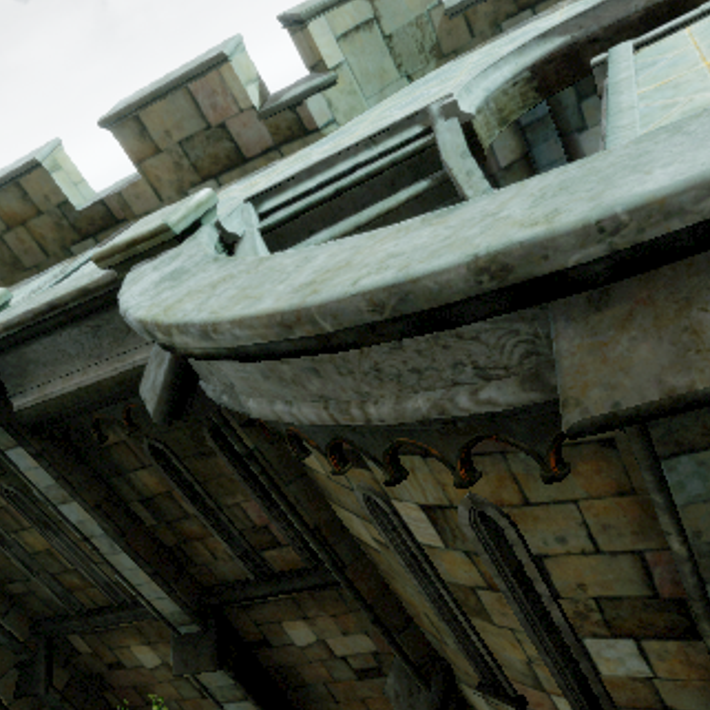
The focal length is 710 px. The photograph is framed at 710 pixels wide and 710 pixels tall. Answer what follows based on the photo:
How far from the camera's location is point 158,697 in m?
12.3

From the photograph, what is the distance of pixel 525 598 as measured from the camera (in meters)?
4.69

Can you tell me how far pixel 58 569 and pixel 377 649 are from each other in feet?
16.3

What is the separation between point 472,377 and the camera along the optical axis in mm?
3358

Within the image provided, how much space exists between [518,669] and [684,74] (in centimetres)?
446

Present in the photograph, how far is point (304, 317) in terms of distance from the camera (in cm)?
344

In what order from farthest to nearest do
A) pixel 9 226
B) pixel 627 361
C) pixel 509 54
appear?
pixel 9 226, pixel 509 54, pixel 627 361

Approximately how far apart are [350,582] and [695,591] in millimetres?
3612

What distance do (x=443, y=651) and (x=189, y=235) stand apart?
185 inches

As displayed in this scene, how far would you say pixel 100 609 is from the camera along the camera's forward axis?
37.5 feet

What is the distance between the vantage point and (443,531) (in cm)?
473

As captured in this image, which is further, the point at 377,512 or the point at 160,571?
the point at 160,571

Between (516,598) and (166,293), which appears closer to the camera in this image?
(516,598)

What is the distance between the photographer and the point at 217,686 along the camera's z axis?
34.6ft

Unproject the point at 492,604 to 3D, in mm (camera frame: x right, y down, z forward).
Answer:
(1020, 1843, 4979)

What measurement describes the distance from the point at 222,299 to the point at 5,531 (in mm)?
8407

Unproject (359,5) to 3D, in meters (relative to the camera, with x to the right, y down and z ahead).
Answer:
(0.16, -4.76, 10.24)

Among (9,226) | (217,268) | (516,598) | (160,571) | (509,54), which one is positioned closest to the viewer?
(516,598)

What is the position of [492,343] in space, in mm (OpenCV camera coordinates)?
(643, -45, 3198)

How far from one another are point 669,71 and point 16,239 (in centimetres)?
1112

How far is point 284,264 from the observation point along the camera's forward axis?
14.2 feet

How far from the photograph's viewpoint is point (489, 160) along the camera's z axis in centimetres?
1137

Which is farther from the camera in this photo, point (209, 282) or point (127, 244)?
point (127, 244)
